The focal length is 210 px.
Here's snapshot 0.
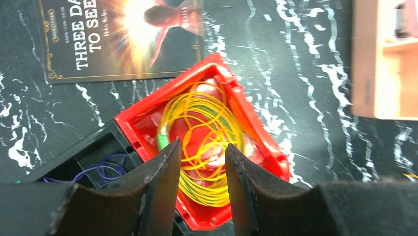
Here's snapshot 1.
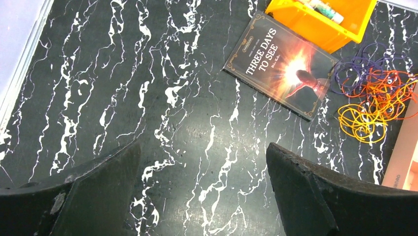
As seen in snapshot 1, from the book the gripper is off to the left.
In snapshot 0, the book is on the left.
